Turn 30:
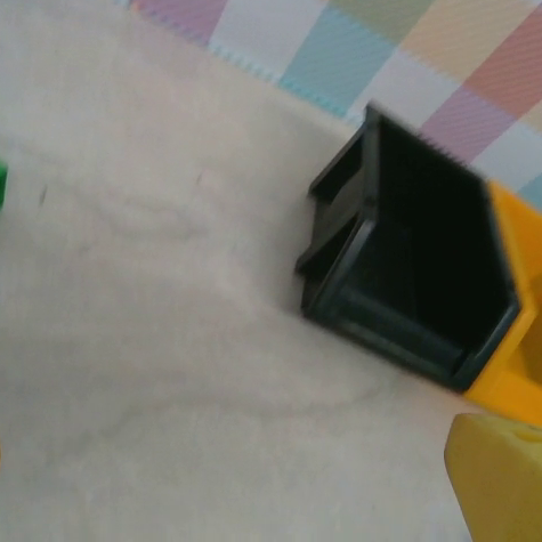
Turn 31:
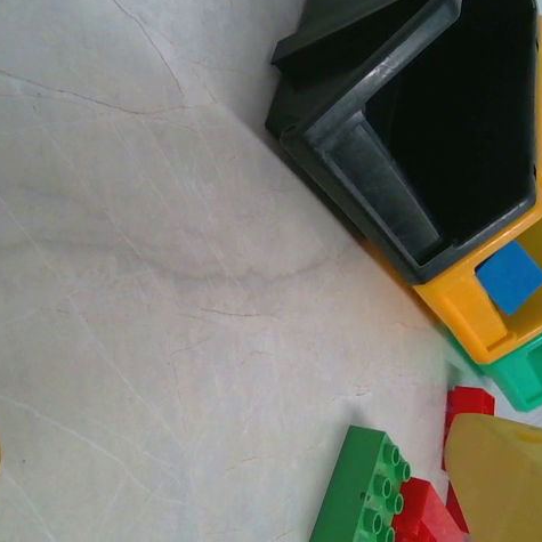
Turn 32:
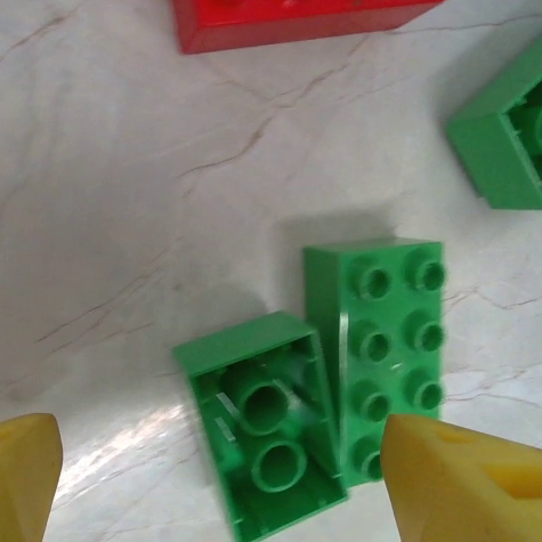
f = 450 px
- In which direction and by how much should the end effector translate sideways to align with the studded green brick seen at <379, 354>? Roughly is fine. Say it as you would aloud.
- four centimetres to the right
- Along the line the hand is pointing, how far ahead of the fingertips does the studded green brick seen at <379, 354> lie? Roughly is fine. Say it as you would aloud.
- two centimetres
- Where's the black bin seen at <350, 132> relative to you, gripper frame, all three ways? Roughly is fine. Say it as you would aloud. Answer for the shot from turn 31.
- five centimetres to the right, then five centimetres up, then ten centimetres forward
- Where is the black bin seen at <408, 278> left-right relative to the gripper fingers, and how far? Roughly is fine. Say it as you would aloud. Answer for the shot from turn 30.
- sixteen centimetres to the right
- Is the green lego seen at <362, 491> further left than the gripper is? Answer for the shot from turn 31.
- nope
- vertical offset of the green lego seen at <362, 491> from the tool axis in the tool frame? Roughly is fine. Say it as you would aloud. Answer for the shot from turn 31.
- eleven centimetres down
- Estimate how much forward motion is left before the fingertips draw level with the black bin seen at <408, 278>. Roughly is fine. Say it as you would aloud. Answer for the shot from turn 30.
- twenty-six centimetres
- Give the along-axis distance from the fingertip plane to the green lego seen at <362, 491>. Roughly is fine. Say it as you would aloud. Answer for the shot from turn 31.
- seven centimetres
